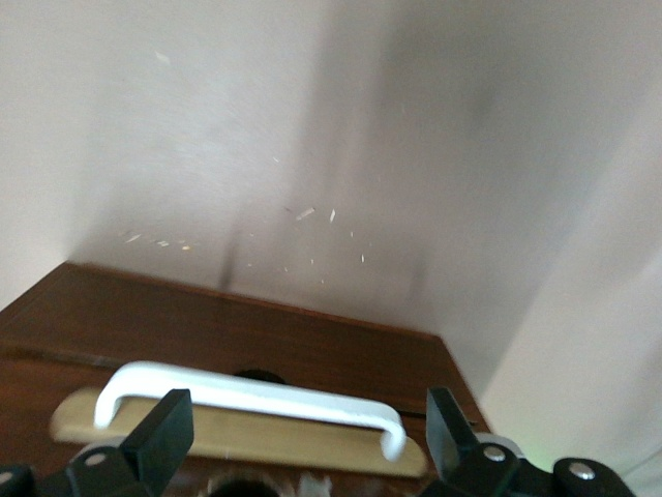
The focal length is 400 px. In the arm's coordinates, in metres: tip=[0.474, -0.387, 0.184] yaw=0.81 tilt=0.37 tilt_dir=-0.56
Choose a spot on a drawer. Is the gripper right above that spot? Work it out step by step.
Drawer: at (238, 435)
Spot straight below the gripper: (303, 229)
Error right in the picture ≈ -0.038 m
Error up in the picture ≈ -0.051 m
Picture right, in the arm's axes = (cos(yaw), sin(yaw)) = (cos(0.81), sin(0.81)) = (0.689, 0.724)
Picture up, in the arm's axes = (-sin(yaw), cos(yaw)) = (-0.724, 0.689)
Move = error right * picture right + error up * picture up = -0.038 * (0.689, 0.724) + (-0.051) * (-0.724, 0.689) = (0.011, -0.063) m
New position = tip + move = (0.474, -0.387) + (0.011, -0.063) = (0.485, -0.450) m
Distance to move = sqrt(0.011^2 + (-0.063)^2) = 0.064 m
Lined up (within 0.02 m)? 0.064 >= 0.02, so no
